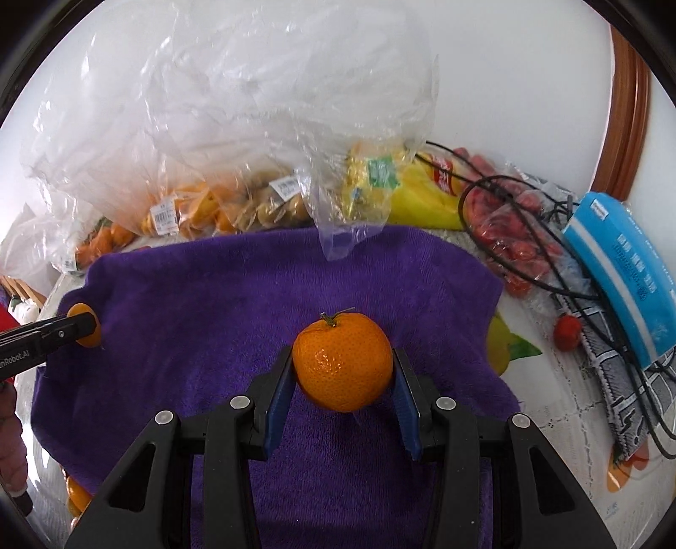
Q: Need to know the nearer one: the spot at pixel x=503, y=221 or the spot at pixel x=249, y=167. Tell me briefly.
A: The spot at pixel x=503, y=221 is in front.
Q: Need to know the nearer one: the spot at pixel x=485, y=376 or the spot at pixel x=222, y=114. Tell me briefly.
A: The spot at pixel x=485, y=376 is in front.
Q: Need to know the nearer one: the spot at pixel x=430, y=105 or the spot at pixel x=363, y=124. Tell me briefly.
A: The spot at pixel x=430, y=105 is in front.
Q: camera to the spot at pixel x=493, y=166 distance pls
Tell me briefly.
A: The spot at pixel x=493, y=166 sits about 235 mm away.
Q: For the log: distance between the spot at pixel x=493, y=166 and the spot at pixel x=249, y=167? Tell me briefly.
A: Around 259 mm, point to point.
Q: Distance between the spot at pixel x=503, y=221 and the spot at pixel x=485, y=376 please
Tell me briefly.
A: The distance is about 142 mm.
